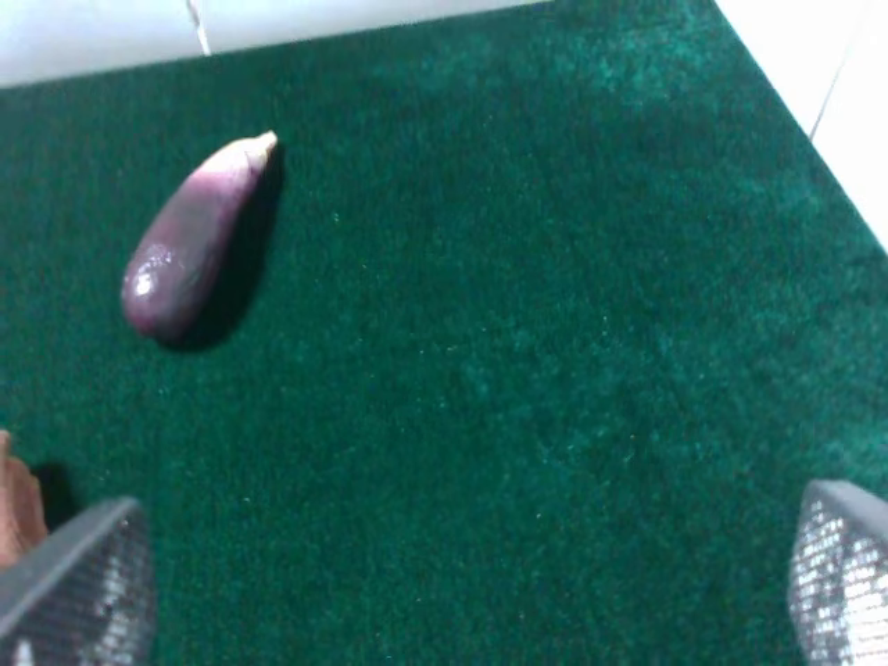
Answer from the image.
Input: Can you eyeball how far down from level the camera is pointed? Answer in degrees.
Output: 54
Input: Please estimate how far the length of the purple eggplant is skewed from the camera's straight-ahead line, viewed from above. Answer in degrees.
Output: 17
